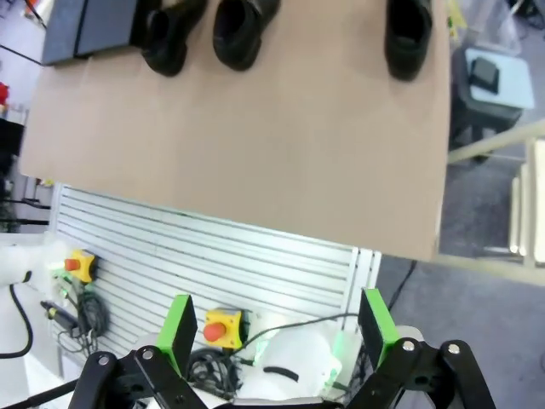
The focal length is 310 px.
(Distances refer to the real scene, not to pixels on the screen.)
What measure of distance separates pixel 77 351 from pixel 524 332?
192.6 cm

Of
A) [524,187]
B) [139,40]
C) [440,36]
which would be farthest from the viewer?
[524,187]

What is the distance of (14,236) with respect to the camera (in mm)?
1578

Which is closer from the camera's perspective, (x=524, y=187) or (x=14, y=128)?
(x=524, y=187)

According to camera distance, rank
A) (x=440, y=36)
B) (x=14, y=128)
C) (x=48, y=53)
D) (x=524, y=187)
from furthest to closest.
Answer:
(x=14, y=128) → (x=524, y=187) → (x=48, y=53) → (x=440, y=36)

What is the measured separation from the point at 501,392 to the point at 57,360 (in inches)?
80.35

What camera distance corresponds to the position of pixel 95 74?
2.265ft

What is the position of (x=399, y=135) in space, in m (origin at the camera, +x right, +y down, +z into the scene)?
(0.210, -0.125, 0.473)

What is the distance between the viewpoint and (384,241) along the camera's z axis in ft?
1.56

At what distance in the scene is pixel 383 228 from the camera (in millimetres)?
476

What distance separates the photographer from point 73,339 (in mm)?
831

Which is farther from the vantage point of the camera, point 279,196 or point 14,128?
point 14,128

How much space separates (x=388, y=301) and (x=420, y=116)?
41.16 inches

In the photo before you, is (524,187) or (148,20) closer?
(148,20)

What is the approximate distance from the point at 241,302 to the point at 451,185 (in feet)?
3.56

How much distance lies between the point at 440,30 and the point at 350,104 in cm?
24.6

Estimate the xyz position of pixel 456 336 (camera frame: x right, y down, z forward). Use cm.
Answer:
(86.0, 58.6, 118.4)

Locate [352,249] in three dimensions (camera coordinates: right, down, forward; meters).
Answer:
(0.164, 0.079, 0.617)

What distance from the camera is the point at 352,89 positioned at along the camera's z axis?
498 mm

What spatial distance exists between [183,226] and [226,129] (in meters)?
0.29

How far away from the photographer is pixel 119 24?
581 mm

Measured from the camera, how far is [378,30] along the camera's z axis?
48.6cm

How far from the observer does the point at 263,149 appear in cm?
54.0
